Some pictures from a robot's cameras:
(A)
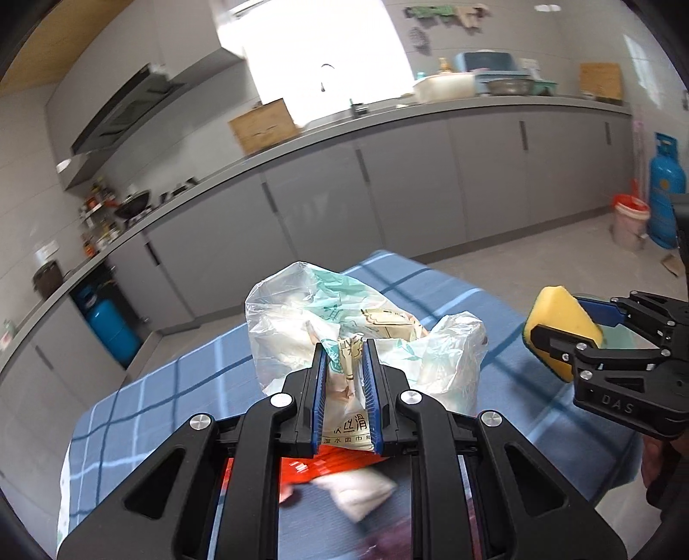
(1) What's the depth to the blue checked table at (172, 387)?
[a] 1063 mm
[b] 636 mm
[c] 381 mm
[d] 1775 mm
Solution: [c]
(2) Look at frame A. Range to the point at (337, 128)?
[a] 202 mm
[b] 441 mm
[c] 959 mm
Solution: [c]
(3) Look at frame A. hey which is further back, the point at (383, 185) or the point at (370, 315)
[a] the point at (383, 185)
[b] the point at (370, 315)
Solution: [a]
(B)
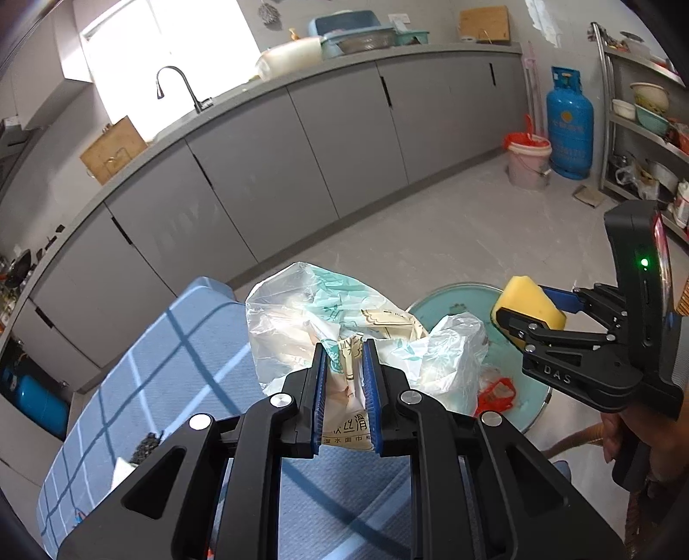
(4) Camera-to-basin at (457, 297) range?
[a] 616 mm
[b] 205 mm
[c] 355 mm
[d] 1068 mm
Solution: [c]
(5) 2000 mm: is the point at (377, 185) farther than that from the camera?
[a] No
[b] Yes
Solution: [a]
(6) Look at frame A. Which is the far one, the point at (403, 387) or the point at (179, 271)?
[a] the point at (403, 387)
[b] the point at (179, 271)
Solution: [b]
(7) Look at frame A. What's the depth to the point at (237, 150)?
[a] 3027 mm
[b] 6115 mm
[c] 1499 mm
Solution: [c]
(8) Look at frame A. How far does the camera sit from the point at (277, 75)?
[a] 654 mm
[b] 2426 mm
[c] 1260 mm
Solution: [c]
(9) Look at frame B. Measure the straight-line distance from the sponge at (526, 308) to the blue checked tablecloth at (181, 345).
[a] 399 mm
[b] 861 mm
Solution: [a]
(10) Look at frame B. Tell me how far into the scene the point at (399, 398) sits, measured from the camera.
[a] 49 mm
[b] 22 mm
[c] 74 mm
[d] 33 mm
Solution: [c]
